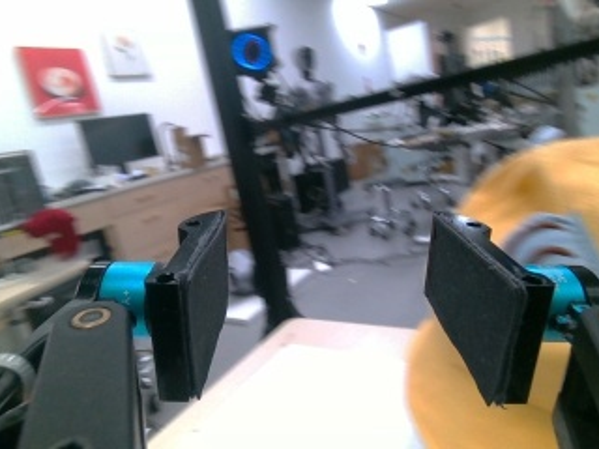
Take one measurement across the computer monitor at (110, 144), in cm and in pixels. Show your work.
Physical span ≈ 56.7 cm
Opposite edges: (87, 147), (154, 139)
Span in pixels = √((154 - 87)² + (147 - 139)²) = 67 px
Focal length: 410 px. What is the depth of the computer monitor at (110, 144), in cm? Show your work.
Distance from the camera = focal length · physical span / span in pixels = 410 · 56.7 / 67 = 347.0 cm
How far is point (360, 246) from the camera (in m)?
3.258
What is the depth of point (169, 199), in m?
3.131
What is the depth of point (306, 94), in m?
3.699
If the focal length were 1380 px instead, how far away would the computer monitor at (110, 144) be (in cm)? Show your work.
Distance from the camera = focal length · physical span / span in pixels = 1380 · 56.7 / 67 = 1167.9 cm
